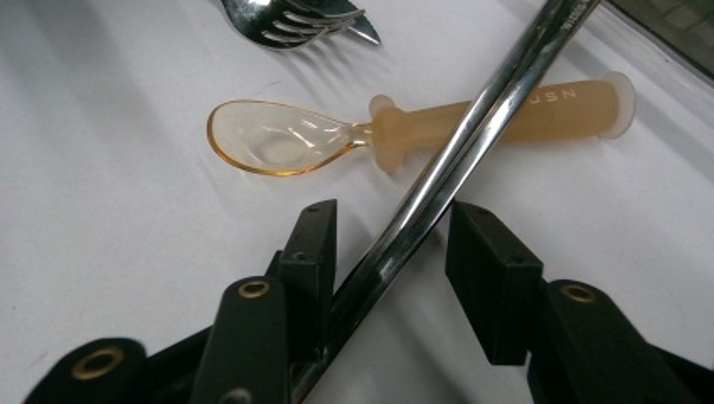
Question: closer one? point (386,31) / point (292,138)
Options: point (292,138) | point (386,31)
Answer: point (292,138)

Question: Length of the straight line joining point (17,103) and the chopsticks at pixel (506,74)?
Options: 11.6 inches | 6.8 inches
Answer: 6.8 inches

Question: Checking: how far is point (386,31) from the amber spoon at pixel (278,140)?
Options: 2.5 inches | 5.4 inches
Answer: 2.5 inches

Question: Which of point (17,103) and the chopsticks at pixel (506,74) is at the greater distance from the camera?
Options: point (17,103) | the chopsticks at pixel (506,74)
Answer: point (17,103)

